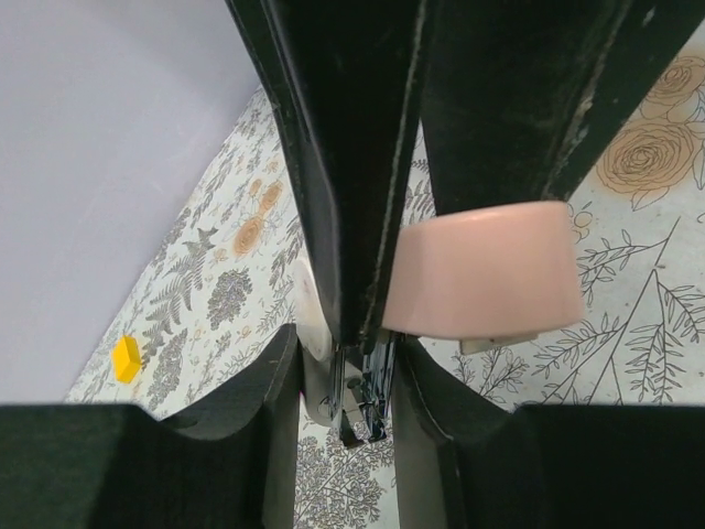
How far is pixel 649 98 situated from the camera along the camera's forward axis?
0.22m

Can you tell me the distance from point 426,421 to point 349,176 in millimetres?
40

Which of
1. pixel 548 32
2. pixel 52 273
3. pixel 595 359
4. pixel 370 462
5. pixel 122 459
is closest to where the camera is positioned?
pixel 122 459

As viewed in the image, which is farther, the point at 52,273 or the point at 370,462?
the point at 52,273

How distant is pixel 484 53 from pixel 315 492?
0.24m

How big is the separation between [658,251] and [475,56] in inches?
6.18

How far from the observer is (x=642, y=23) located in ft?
0.21

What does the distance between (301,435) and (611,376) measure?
174 millimetres

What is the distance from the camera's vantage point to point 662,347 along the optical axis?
0.17m

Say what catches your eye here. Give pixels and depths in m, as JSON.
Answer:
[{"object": "pink lid", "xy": [485, 271], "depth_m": 0.057}]

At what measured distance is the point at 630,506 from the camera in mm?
29

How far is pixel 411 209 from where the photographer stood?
300mm

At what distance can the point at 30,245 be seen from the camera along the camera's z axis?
0.50 meters

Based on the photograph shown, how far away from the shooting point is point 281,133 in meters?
0.09

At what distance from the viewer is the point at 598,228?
212mm

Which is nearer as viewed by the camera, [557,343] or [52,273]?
[557,343]

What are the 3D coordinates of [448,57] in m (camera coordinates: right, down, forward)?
(0.017, -0.036, 0.082)

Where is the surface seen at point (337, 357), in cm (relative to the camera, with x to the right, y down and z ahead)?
(-0.3, 2.0, 10.3)
